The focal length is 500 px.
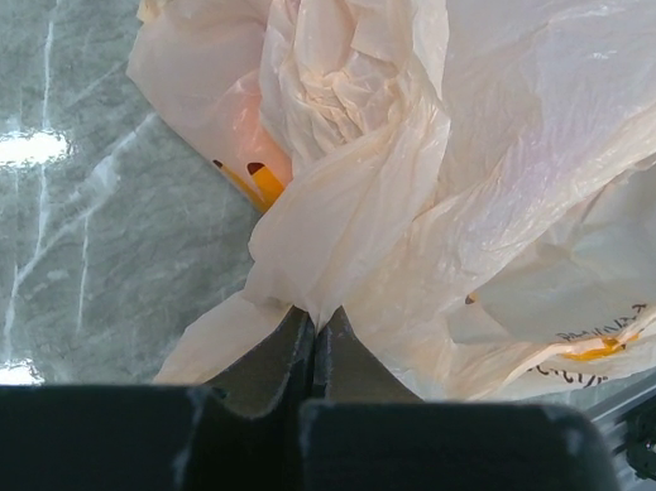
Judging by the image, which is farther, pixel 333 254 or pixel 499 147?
pixel 499 147

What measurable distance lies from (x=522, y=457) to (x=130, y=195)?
0.259 metres

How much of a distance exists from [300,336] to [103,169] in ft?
0.623

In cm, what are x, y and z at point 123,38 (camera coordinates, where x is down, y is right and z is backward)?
(-10.5, -10.4, -25.2)

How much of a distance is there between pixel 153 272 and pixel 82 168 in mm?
63

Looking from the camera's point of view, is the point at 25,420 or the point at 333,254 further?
the point at 333,254

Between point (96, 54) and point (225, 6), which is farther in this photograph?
point (96, 54)

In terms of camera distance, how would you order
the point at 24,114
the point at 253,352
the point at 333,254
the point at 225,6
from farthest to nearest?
the point at 24,114 → the point at 225,6 → the point at 333,254 → the point at 253,352

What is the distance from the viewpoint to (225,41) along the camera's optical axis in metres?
0.208

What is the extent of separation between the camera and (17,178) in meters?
0.238

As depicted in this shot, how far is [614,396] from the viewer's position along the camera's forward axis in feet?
1.449

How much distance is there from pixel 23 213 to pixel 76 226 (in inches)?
0.93

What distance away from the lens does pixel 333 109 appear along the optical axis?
162 millimetres

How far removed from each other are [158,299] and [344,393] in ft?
0.700

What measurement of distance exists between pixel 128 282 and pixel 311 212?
158 millimetres

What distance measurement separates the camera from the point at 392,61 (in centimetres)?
15.1

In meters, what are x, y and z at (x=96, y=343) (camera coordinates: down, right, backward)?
(0.051, -0.120, -0.258)

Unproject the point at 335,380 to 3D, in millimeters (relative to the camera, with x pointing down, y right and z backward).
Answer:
(23, 1, -83)

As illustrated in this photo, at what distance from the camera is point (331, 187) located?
143 millimetres

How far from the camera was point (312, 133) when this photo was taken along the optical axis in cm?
16.5

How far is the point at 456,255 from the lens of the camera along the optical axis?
0.501 feet

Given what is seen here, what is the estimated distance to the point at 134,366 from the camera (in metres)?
0.267

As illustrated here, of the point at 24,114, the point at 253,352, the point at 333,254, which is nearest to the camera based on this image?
the point at 253,352
